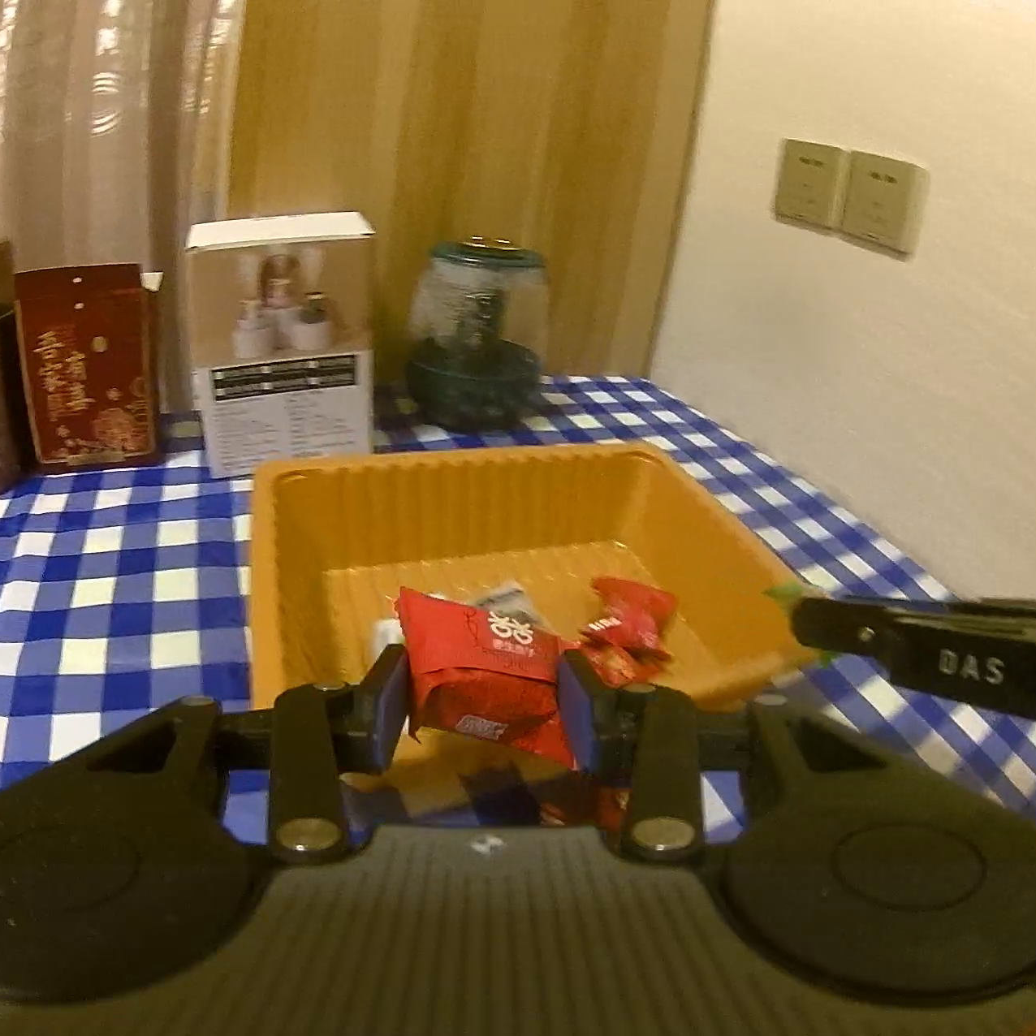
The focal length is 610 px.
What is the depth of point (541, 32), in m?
0.45
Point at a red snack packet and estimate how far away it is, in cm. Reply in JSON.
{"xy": [482, 668], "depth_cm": 14.3}
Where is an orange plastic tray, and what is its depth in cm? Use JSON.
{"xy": [342, 533], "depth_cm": 35.5}
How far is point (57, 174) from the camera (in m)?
0.90
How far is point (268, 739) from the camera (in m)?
0.09
